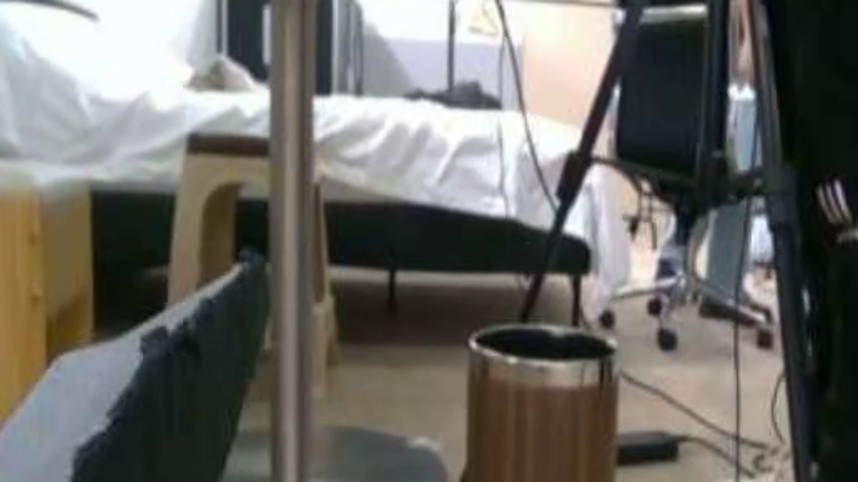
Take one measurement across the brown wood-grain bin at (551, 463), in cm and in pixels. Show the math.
True size ≈ 20.7 cm
Endpoints: (466, 461), (616, 466)
Size in pixels = √((616 − 466)² + (466 − 461)²) = 150 px
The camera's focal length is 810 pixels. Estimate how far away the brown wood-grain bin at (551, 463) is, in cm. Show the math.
Distance from the camera = focal length × true size ÷ size in pixels = 810 × 20.7 ÷ 150 = 111.8 cm
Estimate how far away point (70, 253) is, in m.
1.188
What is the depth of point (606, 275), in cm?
246.4
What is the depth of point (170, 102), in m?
2.322
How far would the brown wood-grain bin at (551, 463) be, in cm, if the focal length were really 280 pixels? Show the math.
Distance from the camera = focal length × true size ÷ size in pixels = 280 × 20.7 ÷ 150 = 38.6 cm
